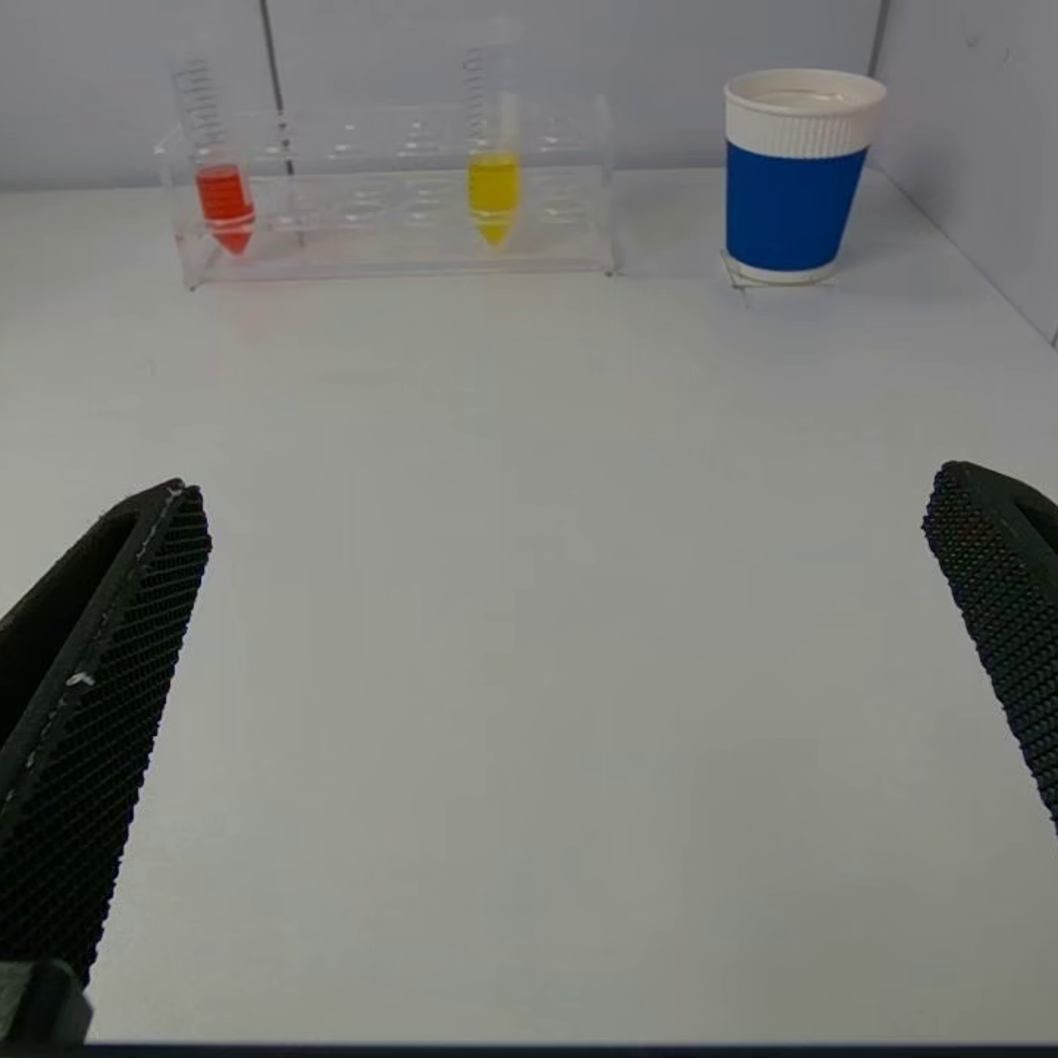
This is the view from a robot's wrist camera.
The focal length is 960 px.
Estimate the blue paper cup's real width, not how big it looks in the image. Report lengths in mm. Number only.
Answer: 63
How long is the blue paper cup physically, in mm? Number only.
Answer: 107
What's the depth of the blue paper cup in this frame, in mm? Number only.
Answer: 440
